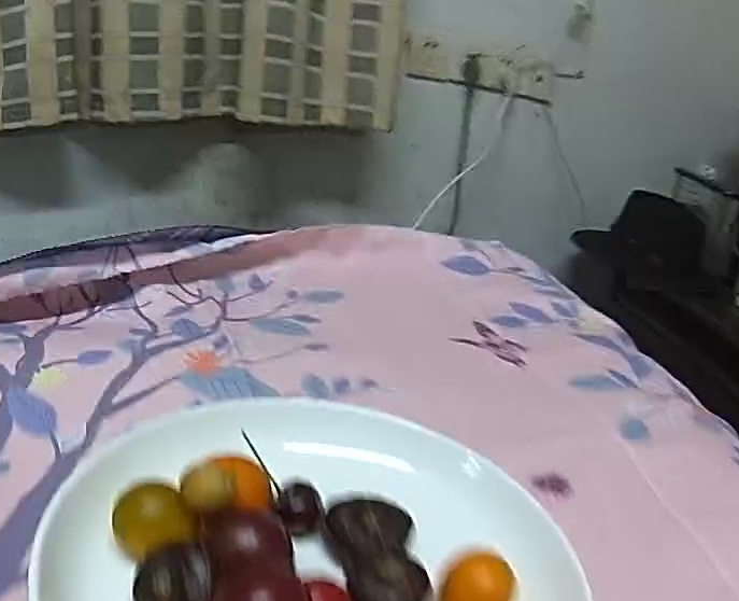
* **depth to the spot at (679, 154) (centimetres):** 143
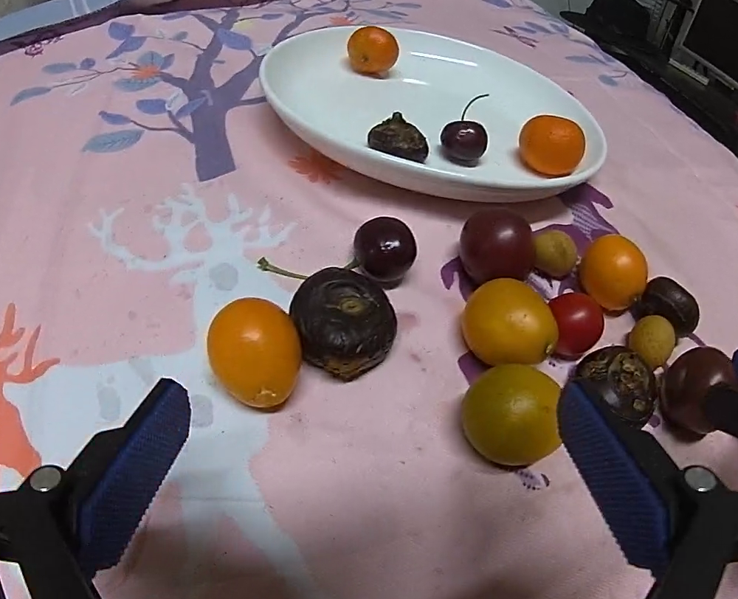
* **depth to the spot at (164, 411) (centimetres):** 10
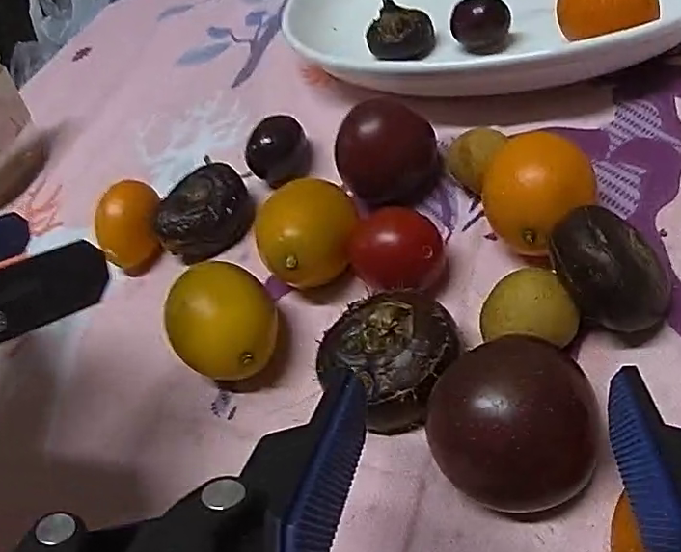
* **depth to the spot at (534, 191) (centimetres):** 16
